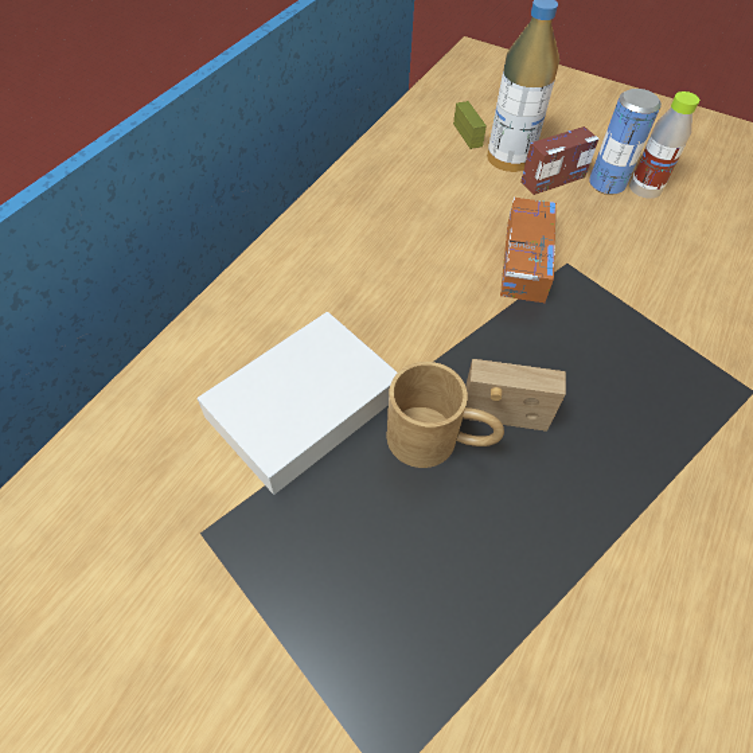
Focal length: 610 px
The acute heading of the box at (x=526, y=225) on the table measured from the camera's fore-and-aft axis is 9°.
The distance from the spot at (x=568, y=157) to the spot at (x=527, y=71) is 5.1 inches.
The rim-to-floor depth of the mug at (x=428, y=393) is 3.0 inches.
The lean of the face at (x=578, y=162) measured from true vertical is 0°.
